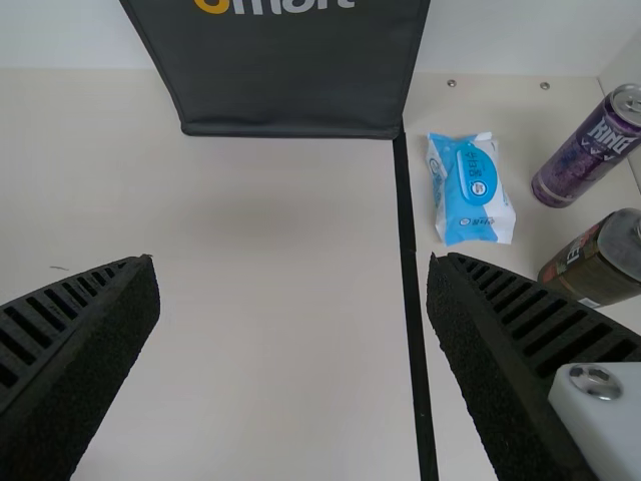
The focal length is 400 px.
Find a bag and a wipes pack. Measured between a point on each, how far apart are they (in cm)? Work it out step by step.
Bag: at (250, 67), depth ≈ 44.0 cm
Wipes pack: at (475, 210), depth ≈ 43.9 cm
Difference across the image ≈ 29.8 cm
Depth difference = 44.0 − 43.9 = 0.1 cm
Straight-line distance = √(difference across the image² + depth difference²) = √(29.8² + 0.1²) = 29.8 cm
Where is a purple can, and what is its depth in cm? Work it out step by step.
Pixel: (608, 134)
Edge pixels: (577, 129), (613, 166)
Apparent size = √((613 − 577)² + (166 − 129)²) = 52 px
Physical size ≈ 5.3 cm
Distance = focal length × physical size / apparent size = 400 × 5.3 / 52 = 40.8 cm
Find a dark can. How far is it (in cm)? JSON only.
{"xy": [595, 271], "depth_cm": 35.5}
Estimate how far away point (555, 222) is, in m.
0.491
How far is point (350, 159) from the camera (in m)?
0.527
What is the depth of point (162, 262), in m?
0.462
